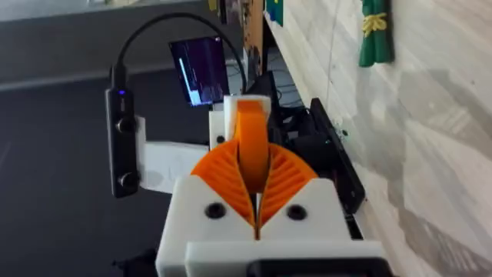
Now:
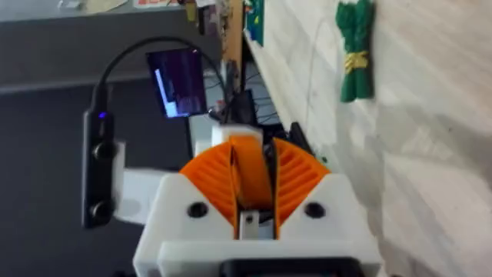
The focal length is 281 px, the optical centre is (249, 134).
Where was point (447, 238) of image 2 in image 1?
[469, 198]
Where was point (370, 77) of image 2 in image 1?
[390, 40]
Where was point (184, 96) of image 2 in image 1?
[207, 84]
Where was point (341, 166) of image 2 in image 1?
[362, 138]
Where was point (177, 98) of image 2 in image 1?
[200, 86]
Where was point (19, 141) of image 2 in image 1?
[56, 132]
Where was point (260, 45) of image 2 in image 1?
[280, 25]
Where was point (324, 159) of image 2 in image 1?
[344, 132]
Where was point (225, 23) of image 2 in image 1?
[246, 10]
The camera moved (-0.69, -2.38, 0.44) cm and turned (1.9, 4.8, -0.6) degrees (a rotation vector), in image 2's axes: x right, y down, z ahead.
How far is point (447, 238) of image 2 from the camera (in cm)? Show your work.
Same point in image 1: (469, 198)
Lens distortion: small
Without the rotation = (469, 198) rotated by (-1.9, -4.8, 0.6) degrees = (434, 206)
Parallax in y = 206 − 238 = -32 px
Pixels from centre = 206 − 134 = 72 px
Depth = (focal length × move down − pixels from centre × move ahead) ÷ parallax = (281 × (-2.38) − 72 × 0.44) ÷ (-32) = (-668.78 − 31.68) ÷ (-32) = -700.46 ÷ (-32) = 21.9 cm
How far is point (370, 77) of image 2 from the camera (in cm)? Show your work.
Same point in image 1: (390, 40)
Lens distortion: small
Without the rotation = (390, 40) rotated by (-1.9, -4.8, 0.6) degrees = (361, 55)
Parallax in y = 55 − 77 = -22 px
Pixels from centre = 55 − 134 = -79 px
Depth = (focal length × move down − pixels from centre × move ahead) ÷ parallax = (281 × (-2.38) − (-79) × 0.44) ÷ (-22) = (-668.78 − (-34.76)) ÷ (-22) = -634.02 ÷ (-22) = 28.8 cm
